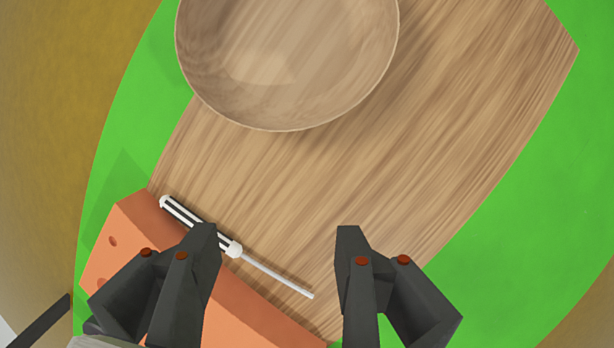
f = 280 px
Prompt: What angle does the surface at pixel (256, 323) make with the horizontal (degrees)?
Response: 90

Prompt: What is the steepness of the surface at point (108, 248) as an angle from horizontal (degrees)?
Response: 1

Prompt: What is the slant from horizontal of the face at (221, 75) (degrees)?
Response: 39

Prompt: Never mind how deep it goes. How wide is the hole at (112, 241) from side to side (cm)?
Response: 0.9

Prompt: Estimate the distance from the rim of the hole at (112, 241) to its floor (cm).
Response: 0.4

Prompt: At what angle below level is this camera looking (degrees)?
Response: 74

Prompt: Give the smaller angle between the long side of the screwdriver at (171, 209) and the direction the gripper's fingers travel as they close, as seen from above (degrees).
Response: 32

